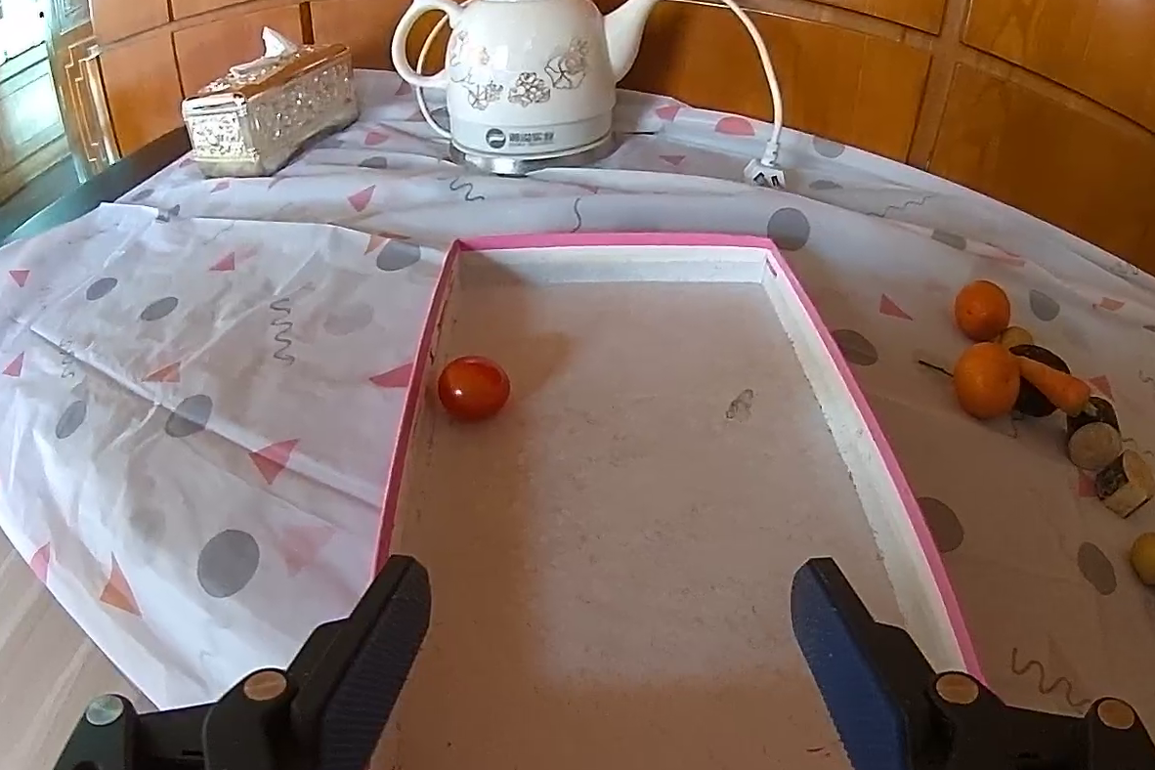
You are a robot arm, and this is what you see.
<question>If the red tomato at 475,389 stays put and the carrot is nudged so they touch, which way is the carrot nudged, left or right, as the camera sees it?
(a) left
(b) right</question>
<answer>a</answer>
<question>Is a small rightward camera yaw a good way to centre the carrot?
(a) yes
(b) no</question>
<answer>a</answer>
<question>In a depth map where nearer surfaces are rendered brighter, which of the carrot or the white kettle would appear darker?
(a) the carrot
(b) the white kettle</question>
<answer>b</answer>
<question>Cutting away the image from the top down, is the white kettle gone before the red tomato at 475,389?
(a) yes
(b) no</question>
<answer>a</answer>
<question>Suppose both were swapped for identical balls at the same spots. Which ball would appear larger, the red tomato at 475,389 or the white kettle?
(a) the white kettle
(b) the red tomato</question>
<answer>b</answer>
